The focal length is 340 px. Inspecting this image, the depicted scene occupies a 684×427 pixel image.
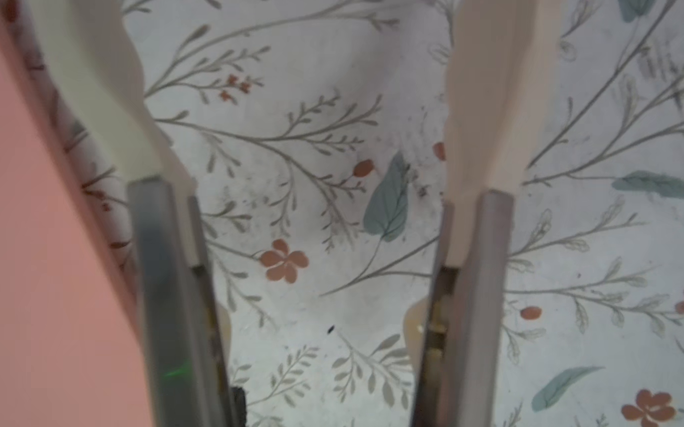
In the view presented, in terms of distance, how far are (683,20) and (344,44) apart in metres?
0.12

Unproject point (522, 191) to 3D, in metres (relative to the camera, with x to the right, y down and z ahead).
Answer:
(0.069, -0.008, 0.131)

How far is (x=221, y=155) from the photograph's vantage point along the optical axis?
13.5 cm

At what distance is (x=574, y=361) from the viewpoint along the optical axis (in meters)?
0.14

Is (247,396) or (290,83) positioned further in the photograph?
(247,396)

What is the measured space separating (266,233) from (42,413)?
136mm

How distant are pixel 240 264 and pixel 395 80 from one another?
0.09m

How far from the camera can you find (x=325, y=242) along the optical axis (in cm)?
13.8

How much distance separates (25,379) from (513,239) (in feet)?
0.73

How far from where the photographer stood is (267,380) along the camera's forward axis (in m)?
0.15

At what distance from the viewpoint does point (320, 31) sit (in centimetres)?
12.6

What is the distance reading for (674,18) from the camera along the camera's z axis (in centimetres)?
12.0

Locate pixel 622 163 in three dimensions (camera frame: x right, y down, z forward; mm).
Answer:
(104, -17, 128)

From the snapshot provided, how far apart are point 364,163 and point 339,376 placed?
0.285ft

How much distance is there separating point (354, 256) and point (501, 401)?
8.6 centimetres

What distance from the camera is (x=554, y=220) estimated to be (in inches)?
5.21

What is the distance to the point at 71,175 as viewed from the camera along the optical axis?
0.13m

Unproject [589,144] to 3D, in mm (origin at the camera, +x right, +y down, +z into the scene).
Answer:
(92, -24, 128)

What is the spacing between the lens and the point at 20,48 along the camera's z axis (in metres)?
0.13

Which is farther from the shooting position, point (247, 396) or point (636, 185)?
point (247, 396)
